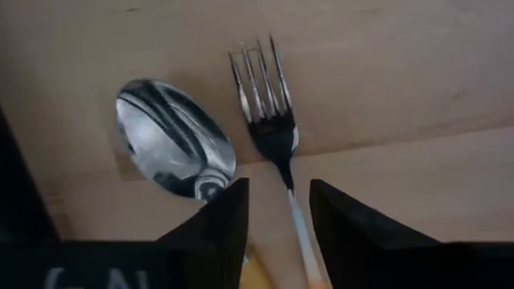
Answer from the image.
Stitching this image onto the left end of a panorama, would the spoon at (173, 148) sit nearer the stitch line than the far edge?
no
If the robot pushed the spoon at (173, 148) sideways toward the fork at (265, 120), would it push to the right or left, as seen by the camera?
right
